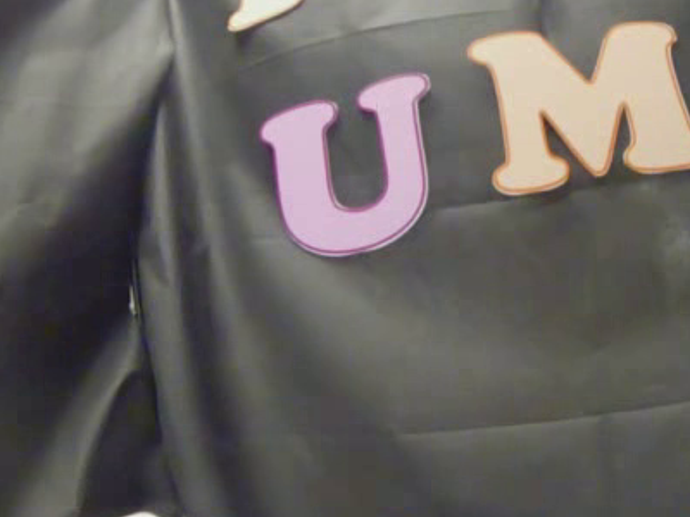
From where the picture was taken, pixel (509, 342) is about 70.5 centimeters away.
The distance between the lens and pixel (461, 118) is 82.1 centimeters.
Pixel (509, 342) and pixel (451, 31) sit about 60.8 centimeters from each other.
In this image, the depth of pixel (280, 202) is roughly 91.2 centimeters.
Measured from the camera, pixel (283, 223) is 90.0 centimeters away.
Measured from the camera, pixel (414, 228) is 80.3 centimeters away.
The camera depth at pixel (256, 486) is 80.8 centimeters.
Pixel (451, 31) lies at roughly 88.2 centimeters from the camera.
